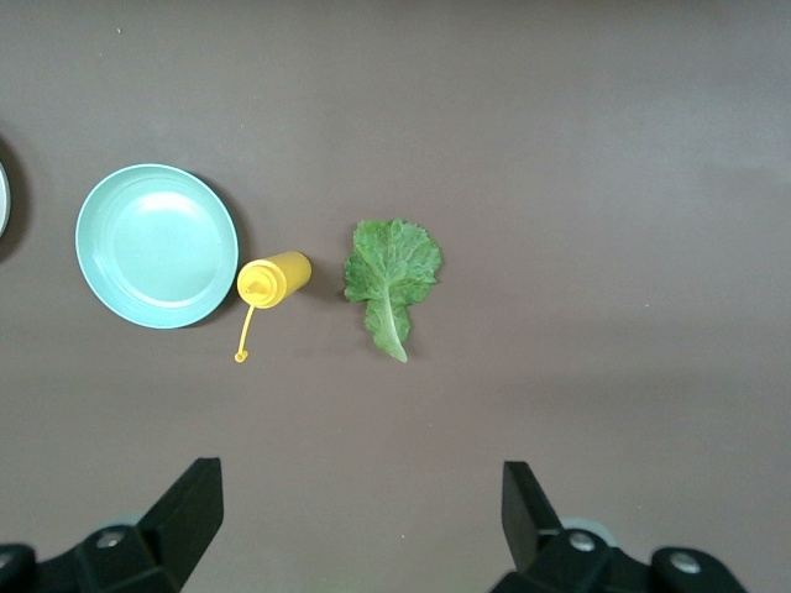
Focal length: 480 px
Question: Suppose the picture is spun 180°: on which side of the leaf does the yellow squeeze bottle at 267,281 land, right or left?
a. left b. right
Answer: b.

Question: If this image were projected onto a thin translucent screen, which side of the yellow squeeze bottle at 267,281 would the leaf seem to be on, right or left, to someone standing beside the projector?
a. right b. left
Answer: a.

